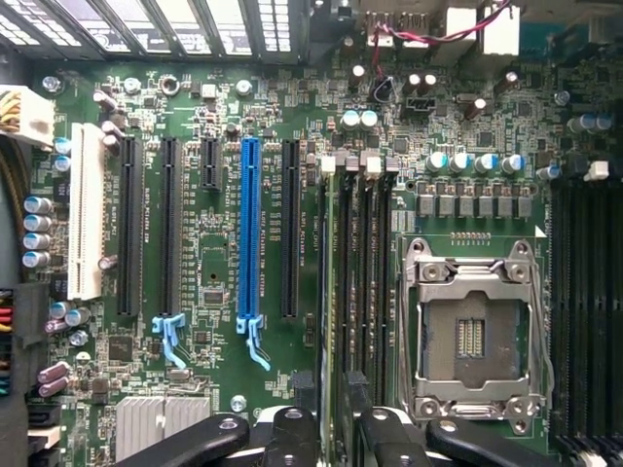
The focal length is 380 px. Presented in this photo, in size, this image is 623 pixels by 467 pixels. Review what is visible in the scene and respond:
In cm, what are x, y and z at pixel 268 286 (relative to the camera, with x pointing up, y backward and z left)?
(-2.5, -20.1, 2.2)

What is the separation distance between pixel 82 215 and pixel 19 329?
0.193 feet

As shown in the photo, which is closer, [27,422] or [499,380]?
[27,422]

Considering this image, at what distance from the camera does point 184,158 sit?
0.658ft

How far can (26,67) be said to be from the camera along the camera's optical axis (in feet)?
0.646

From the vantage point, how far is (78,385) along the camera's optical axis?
0.197 meters

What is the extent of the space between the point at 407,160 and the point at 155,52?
0.464 ft

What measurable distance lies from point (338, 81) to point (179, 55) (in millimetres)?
83

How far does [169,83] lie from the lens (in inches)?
7.89

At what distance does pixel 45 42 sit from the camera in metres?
0.184

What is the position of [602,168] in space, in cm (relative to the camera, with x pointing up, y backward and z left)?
(3.4, -18.8, -14.4)

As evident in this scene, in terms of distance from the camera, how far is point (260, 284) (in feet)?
0.658

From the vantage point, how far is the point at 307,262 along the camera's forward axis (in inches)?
7.93

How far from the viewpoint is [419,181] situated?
204 millimetres

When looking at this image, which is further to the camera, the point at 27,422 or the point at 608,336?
the point at 608,336

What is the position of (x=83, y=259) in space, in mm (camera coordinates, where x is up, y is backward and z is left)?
(-10, -184, 110)

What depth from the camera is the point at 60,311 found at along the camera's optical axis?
19.0 centimetres

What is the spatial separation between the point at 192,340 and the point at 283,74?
0.486 ft

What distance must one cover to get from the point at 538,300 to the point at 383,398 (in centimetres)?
9.7

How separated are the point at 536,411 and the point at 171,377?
0.191 m
